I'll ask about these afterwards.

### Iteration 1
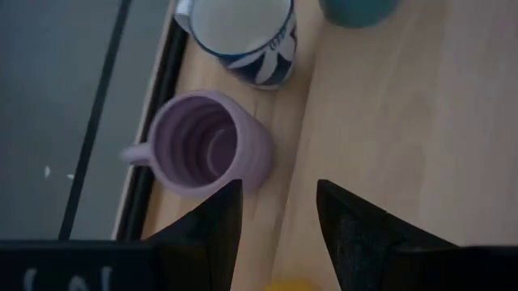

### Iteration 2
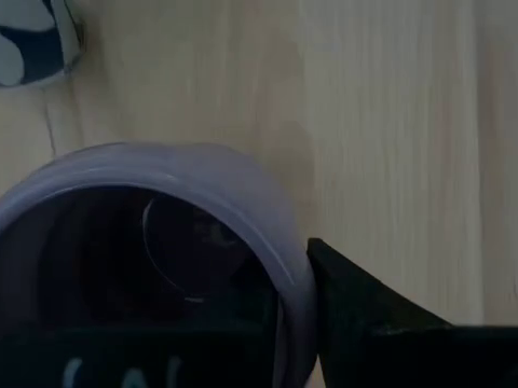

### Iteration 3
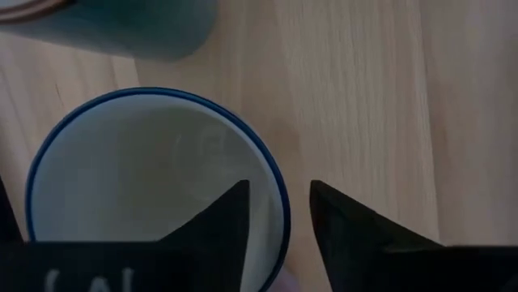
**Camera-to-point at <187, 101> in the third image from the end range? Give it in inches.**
7.6

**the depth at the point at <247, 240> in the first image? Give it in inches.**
10.0

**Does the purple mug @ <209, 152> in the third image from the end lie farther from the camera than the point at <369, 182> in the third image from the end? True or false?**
true

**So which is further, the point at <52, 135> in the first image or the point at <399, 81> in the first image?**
point at <52, 135> in the first image

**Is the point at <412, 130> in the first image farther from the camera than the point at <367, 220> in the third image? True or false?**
true

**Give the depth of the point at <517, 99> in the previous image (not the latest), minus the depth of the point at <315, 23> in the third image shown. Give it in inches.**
2.1

